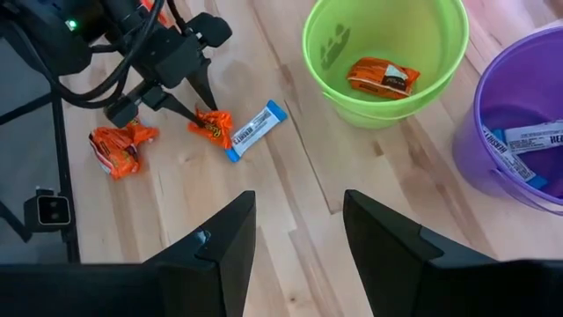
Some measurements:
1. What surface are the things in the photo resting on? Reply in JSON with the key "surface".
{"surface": "light wooden tabletop"}
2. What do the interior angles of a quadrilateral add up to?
360 degrees
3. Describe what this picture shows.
Black robot grippers are working over a light wood surface with orange-wrapped items, a blue and white packet, and green and purple containers.
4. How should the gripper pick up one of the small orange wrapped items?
Pinch it gently so the wrapper doesn't tear and the contents aren't crushed.
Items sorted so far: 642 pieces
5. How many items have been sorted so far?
642 pieces
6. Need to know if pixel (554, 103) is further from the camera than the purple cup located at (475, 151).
Yes
